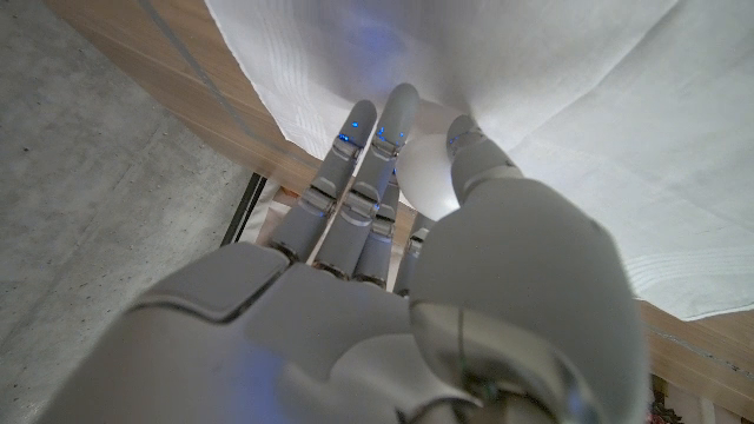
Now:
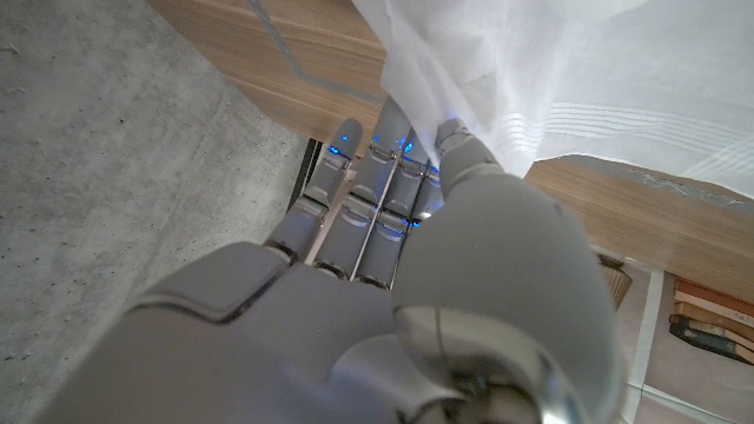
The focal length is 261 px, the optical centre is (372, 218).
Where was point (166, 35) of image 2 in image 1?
[98, 65]
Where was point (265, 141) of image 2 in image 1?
[204, 170]
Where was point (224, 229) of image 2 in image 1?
[144, 260]
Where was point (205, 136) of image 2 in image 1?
[133, 165]
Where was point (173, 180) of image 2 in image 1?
[86, 212]
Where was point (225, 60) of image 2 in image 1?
[167, 98]
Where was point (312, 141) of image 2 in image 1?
[256, 175]
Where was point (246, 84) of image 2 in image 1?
[188, 119]
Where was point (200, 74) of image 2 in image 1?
[135, 105]
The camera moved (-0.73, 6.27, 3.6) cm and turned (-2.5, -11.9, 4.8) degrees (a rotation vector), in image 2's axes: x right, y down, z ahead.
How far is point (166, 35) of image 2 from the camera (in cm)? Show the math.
Same point in image 1: (98, 65)
Lens distortion: small, but non-square pixels can throw off triangulation
Depth ≈ 36.4 cm
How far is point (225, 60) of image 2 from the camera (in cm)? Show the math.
Same point in image 1: (167, 98)
Lens distortion: small, but non-square pixels can throw off triangulation
Depth ≈ 39.4 cm
